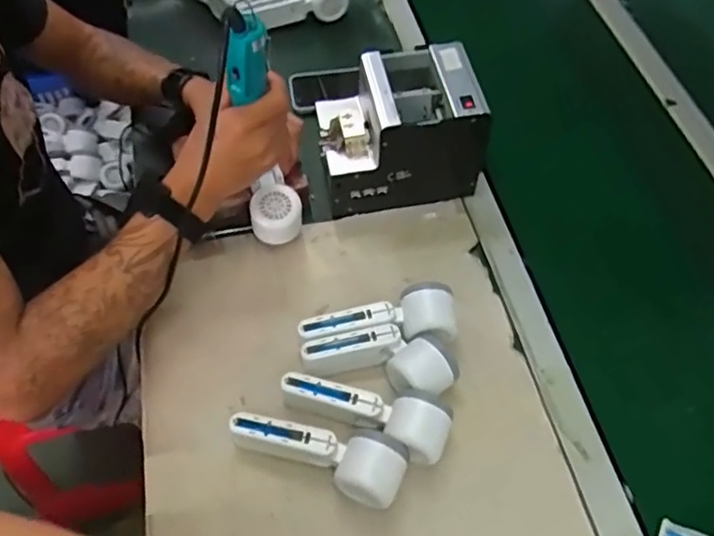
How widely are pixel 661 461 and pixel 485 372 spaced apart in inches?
7.56

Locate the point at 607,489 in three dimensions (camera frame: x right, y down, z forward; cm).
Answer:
(24.0, 21.2, 59.6)

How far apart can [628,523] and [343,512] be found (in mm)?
266

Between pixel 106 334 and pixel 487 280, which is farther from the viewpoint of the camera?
pixel 487 280

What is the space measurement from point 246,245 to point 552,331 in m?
0.369

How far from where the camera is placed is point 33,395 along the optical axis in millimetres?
567

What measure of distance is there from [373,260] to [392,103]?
184mm

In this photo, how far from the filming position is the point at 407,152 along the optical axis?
690 mm

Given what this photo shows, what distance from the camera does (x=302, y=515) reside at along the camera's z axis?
0.583 meters

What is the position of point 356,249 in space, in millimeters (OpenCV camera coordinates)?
(-1, -23, 758)

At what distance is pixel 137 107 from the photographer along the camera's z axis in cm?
83.1

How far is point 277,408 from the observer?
639 millimetres

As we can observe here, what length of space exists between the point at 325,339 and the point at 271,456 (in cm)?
12.7

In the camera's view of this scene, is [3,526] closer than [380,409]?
Yes

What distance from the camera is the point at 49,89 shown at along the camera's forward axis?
1322mm

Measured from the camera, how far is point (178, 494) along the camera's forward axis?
58.5 cm

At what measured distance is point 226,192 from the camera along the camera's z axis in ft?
2.086

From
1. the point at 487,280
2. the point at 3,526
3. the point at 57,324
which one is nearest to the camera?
the point at 3,526

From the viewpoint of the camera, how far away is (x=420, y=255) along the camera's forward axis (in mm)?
744

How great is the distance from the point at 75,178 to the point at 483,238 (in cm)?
86.7

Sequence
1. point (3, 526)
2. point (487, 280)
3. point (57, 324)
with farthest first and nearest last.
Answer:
point (487, 280), point (57, 324), point (3, 526)

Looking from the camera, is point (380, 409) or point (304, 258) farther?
point (304, 258)

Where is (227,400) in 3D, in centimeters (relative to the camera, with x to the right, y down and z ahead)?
(-13.2, 13.5, 63.3)
